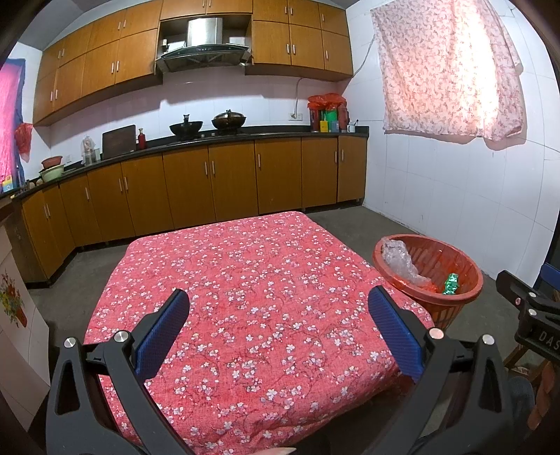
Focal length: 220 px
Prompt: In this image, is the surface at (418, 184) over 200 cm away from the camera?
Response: no

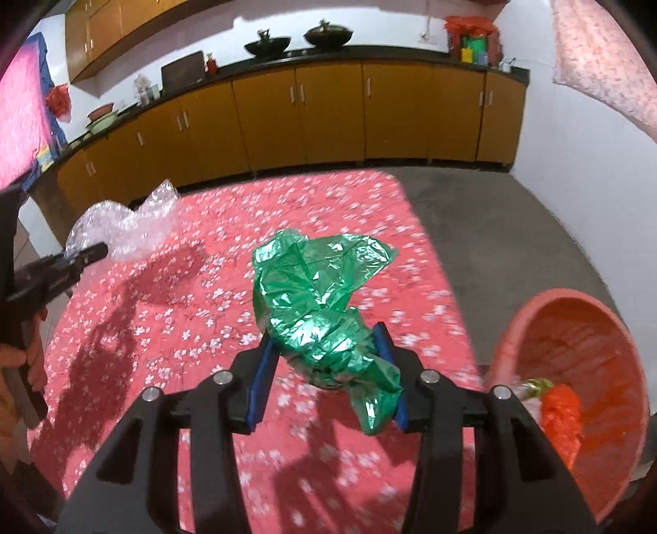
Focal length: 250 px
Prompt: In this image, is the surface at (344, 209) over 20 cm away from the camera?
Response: yes

